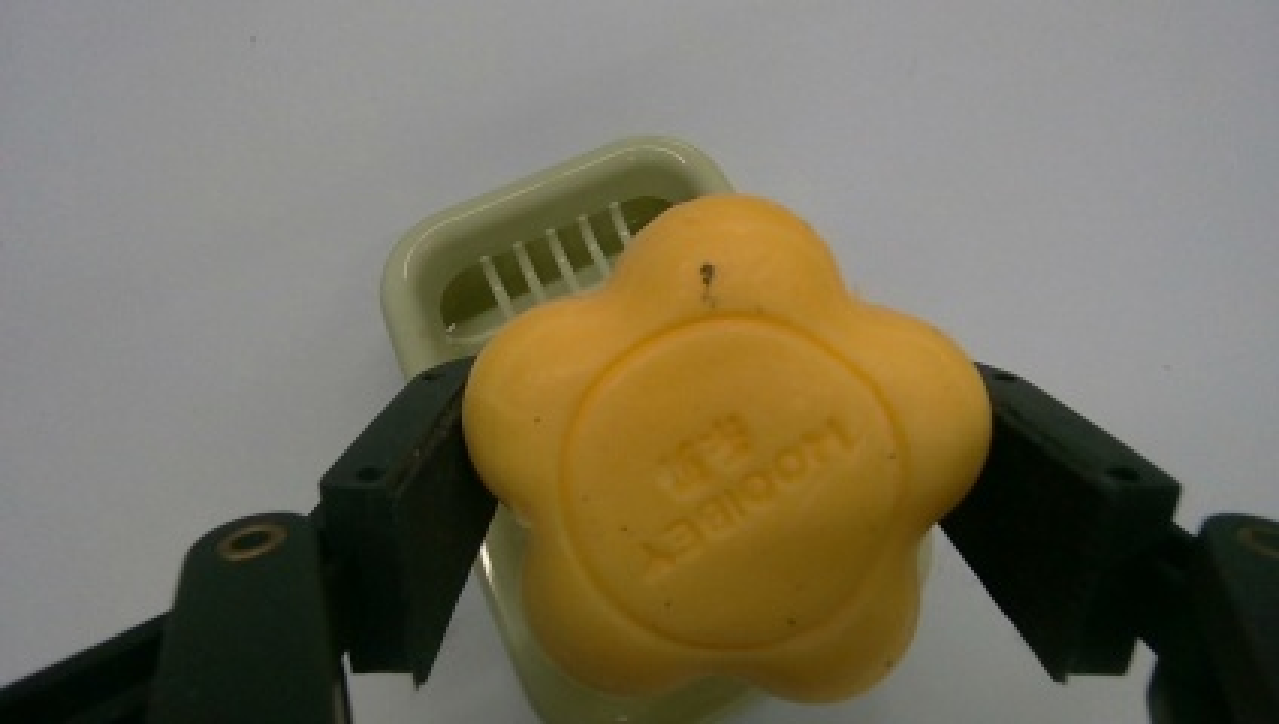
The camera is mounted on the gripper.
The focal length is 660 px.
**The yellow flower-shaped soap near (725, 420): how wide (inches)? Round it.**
Just about 2 in.

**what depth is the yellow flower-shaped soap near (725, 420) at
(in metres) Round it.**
Looks like 0.07 m.

